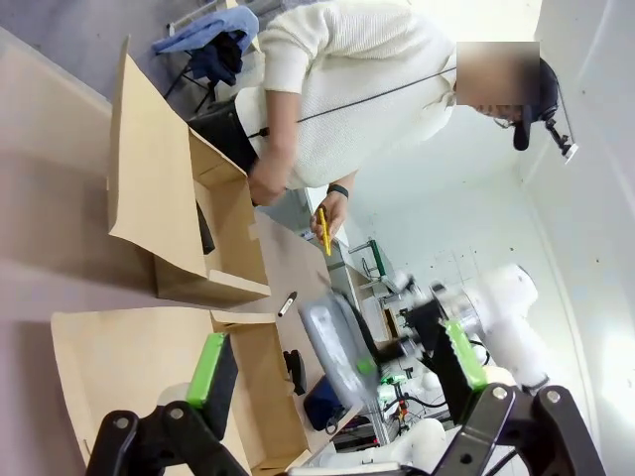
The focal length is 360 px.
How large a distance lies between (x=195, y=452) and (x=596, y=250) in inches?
125.38

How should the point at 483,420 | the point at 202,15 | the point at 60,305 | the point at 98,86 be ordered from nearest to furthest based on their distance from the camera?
the point at 483,420 < the point at 60,305 < the point at 98,86 < the point at 202,15

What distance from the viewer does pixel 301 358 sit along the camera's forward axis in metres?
0.802

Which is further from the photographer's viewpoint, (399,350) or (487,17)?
(487,17)

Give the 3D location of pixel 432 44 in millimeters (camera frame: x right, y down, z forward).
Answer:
(273, -474, 736)

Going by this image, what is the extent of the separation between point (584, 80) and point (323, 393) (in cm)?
261.2

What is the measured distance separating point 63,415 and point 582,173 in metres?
3.156

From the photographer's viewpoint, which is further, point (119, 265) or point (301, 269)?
point (301, 269)

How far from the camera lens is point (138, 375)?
0.917 ft

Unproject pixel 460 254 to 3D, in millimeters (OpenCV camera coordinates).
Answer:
(1457, 112, 3462)

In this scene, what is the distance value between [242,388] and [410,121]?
0.743 metres

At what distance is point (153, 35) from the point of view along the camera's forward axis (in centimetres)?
203.5

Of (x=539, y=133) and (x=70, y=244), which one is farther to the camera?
(x=539, y=133)

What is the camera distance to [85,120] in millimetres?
394

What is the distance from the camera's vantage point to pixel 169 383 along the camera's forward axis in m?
0.304

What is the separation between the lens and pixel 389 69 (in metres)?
0.766

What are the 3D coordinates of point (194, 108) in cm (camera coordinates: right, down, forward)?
(-85.2, -93.9, 229.5)

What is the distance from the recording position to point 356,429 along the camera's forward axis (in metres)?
2.462

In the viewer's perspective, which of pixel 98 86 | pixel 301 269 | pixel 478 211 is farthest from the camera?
pixel 478 211

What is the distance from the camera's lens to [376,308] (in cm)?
264.3

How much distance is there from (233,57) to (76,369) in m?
2.274

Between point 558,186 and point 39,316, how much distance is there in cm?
349.1

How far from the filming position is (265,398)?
55.9 cm
